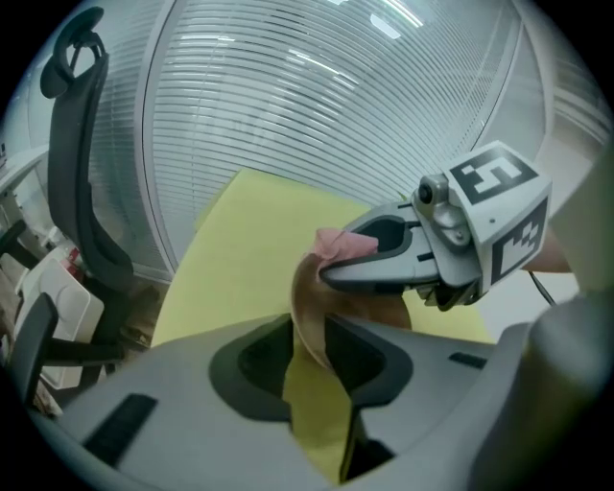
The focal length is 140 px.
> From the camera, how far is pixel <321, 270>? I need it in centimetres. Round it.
approx. 12 centimetres
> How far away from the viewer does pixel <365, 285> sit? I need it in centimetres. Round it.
approx. 10 centimetres
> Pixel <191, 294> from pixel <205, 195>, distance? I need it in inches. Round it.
approx. 17 inches
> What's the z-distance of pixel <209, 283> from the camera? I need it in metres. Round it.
approx. 0.11 metres
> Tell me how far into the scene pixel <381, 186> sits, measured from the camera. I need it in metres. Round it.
approx. 0.44 metres
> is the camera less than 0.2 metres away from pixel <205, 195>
no
